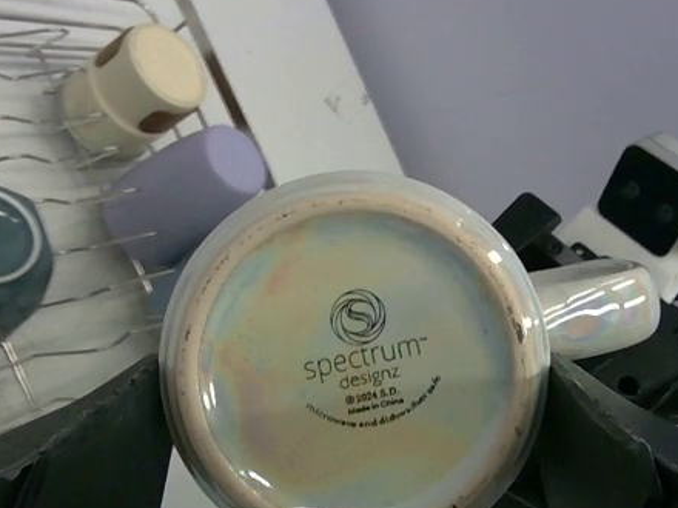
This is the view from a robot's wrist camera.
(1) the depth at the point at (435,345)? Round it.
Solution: 5 in.
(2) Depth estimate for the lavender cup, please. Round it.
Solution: 16 in.
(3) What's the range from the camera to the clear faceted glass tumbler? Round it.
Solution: I don't see the clear faceted glass tumbler anywhere in the frame.
